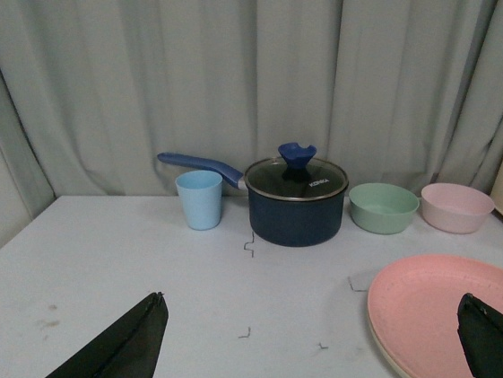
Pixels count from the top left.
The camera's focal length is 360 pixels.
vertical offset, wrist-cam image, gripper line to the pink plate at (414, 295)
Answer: Down by 9.5 inches
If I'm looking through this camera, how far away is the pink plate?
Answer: 17.9 inches
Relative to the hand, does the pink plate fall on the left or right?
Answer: Right
